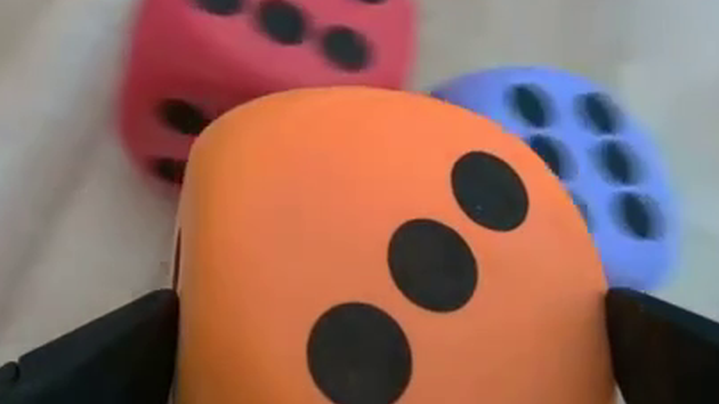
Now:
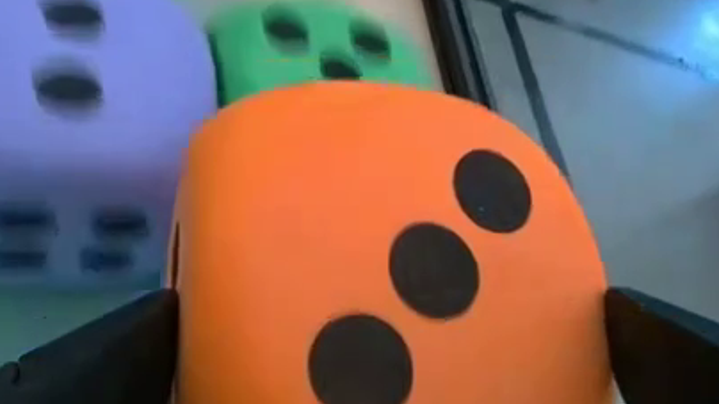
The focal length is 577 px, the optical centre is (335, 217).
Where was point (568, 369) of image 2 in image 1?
moved
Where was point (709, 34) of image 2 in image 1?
out of view
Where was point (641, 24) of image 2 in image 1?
out of view
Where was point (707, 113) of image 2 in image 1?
out of view
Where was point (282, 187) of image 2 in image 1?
moved
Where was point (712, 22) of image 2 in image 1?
out of view
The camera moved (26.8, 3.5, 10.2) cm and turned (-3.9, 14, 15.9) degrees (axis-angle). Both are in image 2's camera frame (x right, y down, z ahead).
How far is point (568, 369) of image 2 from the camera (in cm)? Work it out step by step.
In image 1: it moved, so can't triangulate
Depth ≈ 9.8 cm
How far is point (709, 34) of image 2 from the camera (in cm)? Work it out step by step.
In image 1: out of view, so can't triangulate
Depth ≈ 269.8 cm
